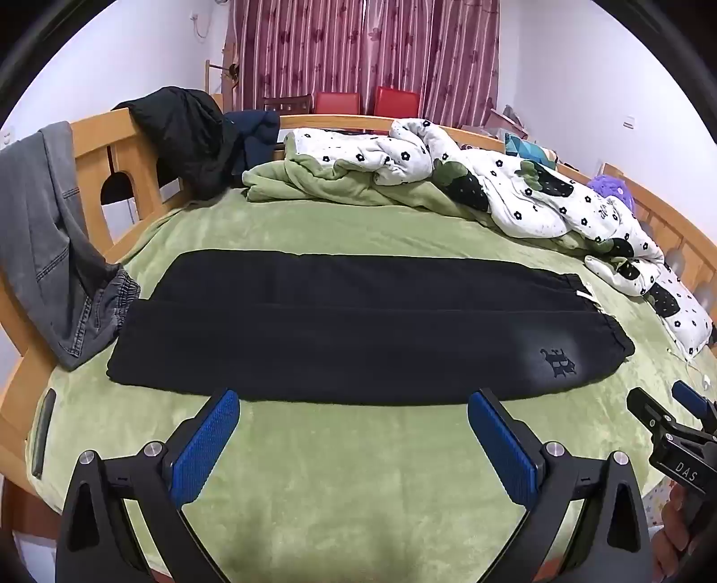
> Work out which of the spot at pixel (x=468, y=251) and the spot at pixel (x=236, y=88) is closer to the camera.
The spot at pixel (x=468, y=251)
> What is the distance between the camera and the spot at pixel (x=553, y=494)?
Approx. 4.4 cm
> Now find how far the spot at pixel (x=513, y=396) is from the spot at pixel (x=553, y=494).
Approx. 31.5 cm
